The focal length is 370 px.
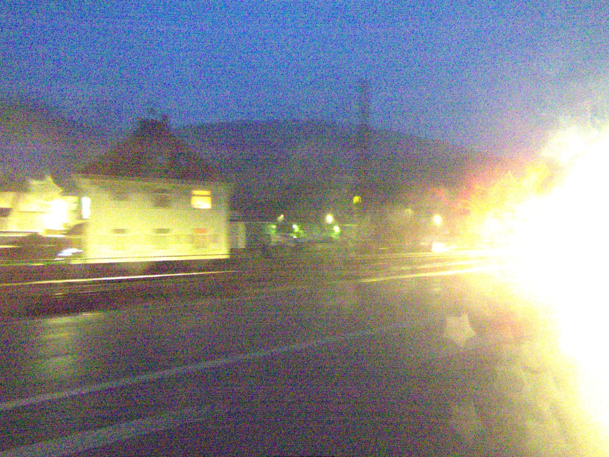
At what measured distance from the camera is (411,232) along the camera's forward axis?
7134 centimetres

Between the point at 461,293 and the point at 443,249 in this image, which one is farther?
the point at 443,249

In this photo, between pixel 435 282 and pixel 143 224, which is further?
pixel 143 224

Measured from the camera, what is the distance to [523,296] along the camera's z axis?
855cm

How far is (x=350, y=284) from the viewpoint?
10.7 metres

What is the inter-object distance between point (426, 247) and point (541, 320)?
8.60 m

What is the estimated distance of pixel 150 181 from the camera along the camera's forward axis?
1333 inches

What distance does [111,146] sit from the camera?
3382 centimetres

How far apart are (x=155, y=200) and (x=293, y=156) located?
600 inches

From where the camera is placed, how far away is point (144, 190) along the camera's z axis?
3366 cm

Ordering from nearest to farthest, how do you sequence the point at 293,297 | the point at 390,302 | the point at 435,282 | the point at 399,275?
the point at 390,302
the point at 293,297
the point at 435,282
the point at 399,275

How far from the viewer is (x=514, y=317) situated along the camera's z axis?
6618 mm

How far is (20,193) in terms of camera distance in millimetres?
54031

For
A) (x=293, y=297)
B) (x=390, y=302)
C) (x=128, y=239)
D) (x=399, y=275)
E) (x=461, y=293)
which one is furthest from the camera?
(x=128, y=239)

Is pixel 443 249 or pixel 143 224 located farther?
pixel 143 224

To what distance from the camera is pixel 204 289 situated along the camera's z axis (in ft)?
30.1

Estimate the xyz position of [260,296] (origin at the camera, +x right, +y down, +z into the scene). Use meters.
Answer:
(-1.04, 1.52, 8.77)

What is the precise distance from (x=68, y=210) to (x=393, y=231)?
50.3 meters

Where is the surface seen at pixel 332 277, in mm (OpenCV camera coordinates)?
(859, 1457, 11516)

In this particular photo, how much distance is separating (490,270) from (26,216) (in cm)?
6206

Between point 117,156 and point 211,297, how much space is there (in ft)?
98.7

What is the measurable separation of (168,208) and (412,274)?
2770 centimetres

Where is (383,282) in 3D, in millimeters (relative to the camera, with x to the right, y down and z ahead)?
(2183, 1434, 10318)
